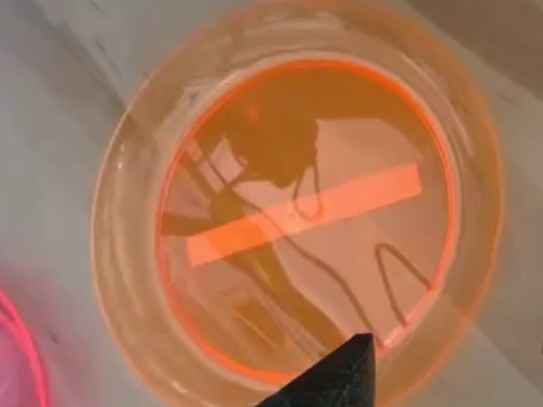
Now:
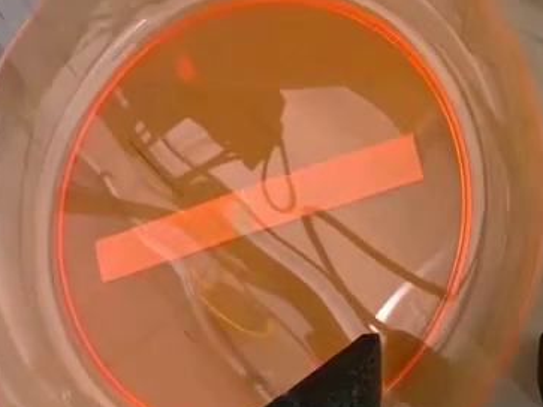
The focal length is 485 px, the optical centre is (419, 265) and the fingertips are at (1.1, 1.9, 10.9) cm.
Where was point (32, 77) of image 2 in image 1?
[144, 123]
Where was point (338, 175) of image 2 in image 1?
[358, 191]
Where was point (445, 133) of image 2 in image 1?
[437, 161]
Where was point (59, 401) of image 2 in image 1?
[163, 344]
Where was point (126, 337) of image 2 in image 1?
[203, 307]
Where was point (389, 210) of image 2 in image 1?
[394, 217]
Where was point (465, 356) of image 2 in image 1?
[446, 317]
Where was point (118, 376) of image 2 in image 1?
[198, 330]
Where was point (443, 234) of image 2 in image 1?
[433, 234]
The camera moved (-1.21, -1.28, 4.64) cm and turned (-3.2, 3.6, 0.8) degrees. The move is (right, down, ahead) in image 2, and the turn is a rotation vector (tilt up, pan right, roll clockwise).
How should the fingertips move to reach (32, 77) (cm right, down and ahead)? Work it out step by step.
Match in image 1: (144, 123)
Lens distortion: small
With the camera's turn undone = (144, 123) rotated by (3.2, -3.6, -0.8) degrees = (94, 91)
Shift in x = 94 - 32 = 62 px
Pixels from centre = 94 - 419 = -325 px
Depth = (focal length · move right - pixels from centre · move ahead) / shift = (485 · (-1.21) - (-325) · 4.64) / 62 = (-586.85 - (-1508)) / 62 = 921.15 / 62 = 14.9 cm
Right of the camera ≈ -12.1 cm
Down from the camera ≈ -5.9 cm
Offset = (right, down, depth) - fingertips = (-12.1, -5.9, 14.9) - (1.1, 1.9, 10.9) = (-13.2, -7.8, 4.0) cm
Would closing now pinch that exact spot? no
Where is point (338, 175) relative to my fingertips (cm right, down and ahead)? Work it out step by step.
Match in image 1: (358, 191)
Lens distortion: small
With the camera's turn undone = (358, 191) rotated by (3.2, -3.6, -0.8) degrees = (325, 163)
Shift in x = 325 - 338 = -13 px
Pixels from centre = 325 - 419 = -94 px
Depth = (focal length · move right - pixels from centre · move ahead) / shift = (485 · (-1.21) - (-94) · 4.64) / (-13) = (-586.85 - (-436.16)) / (-13) = -150.69 / (-13) = 11.6 cm
Right of the camera = (x - centre x) · depth / focal length = (338 - 419) · 11.6 / 485 = -1.9 cm
Down from the camera = (y - centre y) · depth / focal length = (175 - 265) · 11.6 / 485 = -2.2 cm
Offset = (right, down, depth) - fingertips = (-1.9, -2.2, 11.6) - (1.1, 1.9, 10.9) = (-3.0, -4.1, 0.7) cm
Would closing now pinch that exact spot? no
